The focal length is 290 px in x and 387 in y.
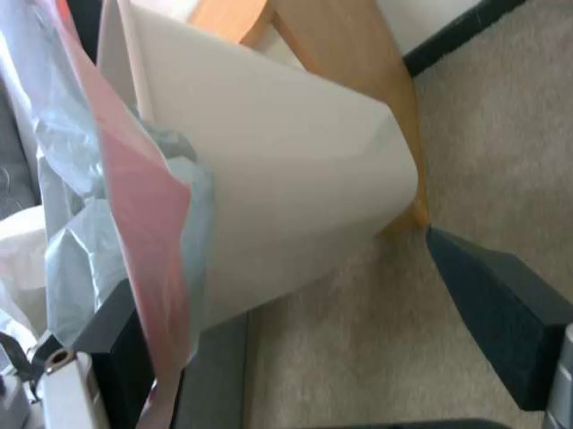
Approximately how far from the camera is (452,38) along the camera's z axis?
0.637 m

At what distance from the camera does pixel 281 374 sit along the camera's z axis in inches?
27.42

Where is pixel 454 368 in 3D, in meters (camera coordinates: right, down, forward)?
(0.270, 0.185, 0.460)

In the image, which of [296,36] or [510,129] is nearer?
[296,36]

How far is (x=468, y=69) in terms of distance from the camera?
23.92 inches

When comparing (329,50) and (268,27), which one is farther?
(329,50)

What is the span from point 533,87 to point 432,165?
0.620ft

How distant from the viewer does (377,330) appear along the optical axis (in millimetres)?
572

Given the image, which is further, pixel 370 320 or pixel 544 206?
pixel 370 320

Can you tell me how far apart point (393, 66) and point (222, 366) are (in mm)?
650

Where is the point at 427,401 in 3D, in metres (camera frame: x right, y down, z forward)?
(0.232, 0.231, 0.472)

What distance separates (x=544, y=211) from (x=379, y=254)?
27.7 cm

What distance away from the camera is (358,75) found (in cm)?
45.9

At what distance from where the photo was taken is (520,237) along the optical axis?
1.504 feet

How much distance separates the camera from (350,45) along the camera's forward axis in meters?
0.458

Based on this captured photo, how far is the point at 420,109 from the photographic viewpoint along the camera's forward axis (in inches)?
26.24

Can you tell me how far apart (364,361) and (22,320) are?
533 millimetres
